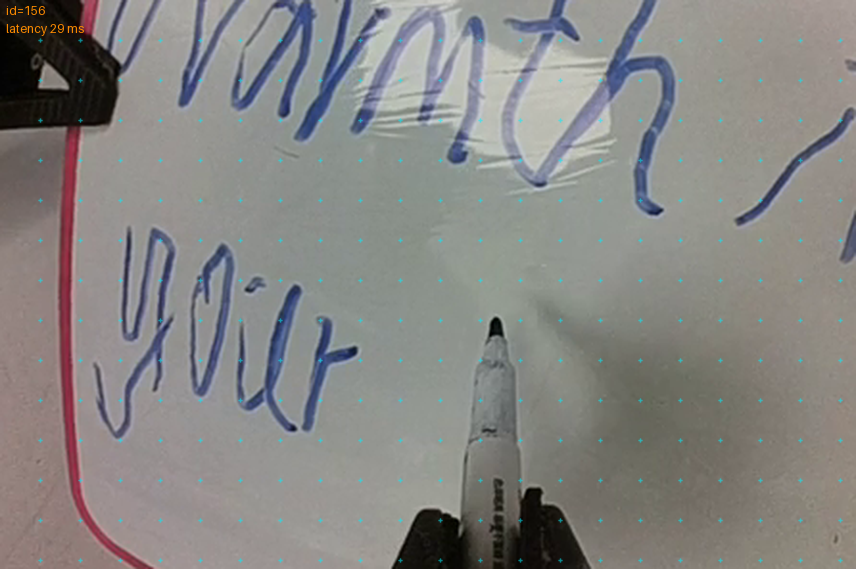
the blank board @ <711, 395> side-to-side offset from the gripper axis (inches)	2.1 right
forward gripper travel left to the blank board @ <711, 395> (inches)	2.1
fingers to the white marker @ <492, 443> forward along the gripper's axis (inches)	0.7
